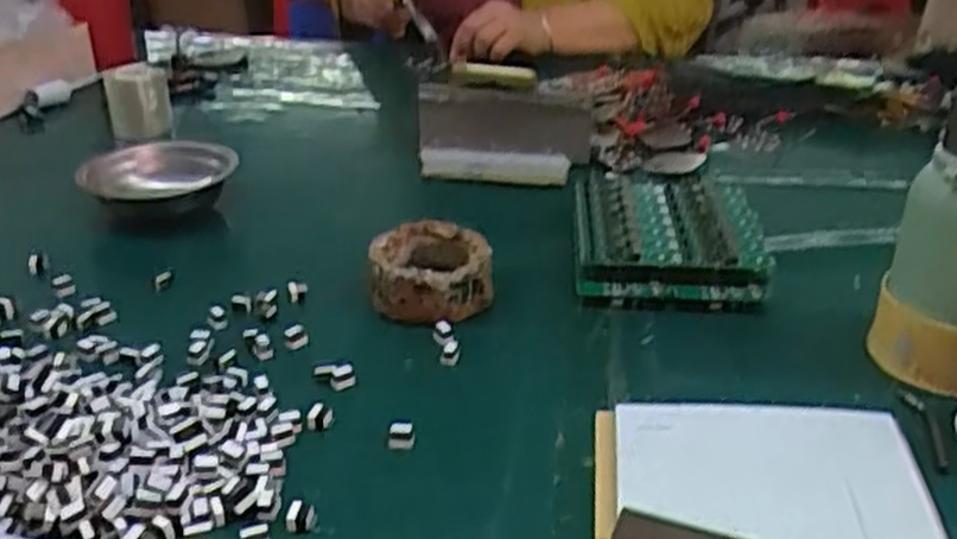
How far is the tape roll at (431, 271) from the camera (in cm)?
64.7
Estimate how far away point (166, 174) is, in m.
0.775
